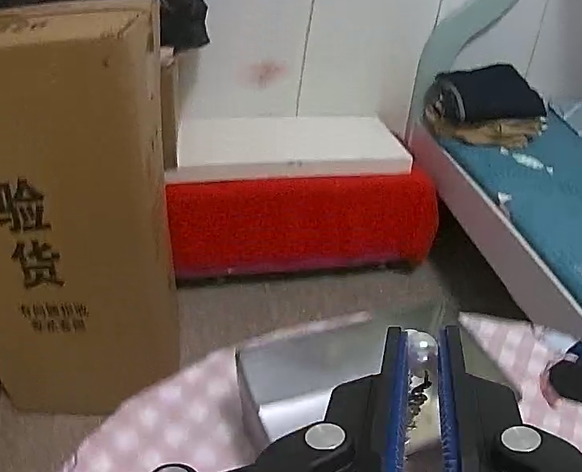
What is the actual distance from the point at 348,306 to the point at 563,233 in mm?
651

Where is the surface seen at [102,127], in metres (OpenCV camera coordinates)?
(-0.299, -0.159, 0.722)

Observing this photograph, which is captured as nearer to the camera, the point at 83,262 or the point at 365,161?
the point at 83,262

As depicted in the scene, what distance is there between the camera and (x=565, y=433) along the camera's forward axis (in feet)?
0.977

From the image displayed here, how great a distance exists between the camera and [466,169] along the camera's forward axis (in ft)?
4.219

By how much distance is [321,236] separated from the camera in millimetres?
1384

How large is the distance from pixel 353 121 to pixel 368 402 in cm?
152.1

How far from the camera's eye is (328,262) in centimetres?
145.3

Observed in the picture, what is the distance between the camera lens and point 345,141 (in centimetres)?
141.9

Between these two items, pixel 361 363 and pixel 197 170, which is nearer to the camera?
pixel 361 363

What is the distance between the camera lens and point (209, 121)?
1489 millimetres

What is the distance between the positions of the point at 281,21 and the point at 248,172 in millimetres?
474

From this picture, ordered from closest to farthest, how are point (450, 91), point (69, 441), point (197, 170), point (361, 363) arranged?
point (361, 363)
point (69, 441)
point (197, 170)
point (450, 91)

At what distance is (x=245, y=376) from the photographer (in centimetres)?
26.9

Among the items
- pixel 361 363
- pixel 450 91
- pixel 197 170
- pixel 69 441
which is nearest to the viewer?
pixel 361 363

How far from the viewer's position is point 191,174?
4.124 ft

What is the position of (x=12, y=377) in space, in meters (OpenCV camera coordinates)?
(-0.668, 0.319, 0.996)

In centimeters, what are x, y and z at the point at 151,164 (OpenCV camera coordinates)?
(-26.8, -12.9, 91.2)

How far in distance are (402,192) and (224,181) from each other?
48.7cm

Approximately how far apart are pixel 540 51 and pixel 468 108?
0.510 metres

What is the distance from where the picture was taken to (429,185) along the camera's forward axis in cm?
136.1

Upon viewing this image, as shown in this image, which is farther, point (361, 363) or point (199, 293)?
point (199, 293)

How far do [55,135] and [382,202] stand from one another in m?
0.903
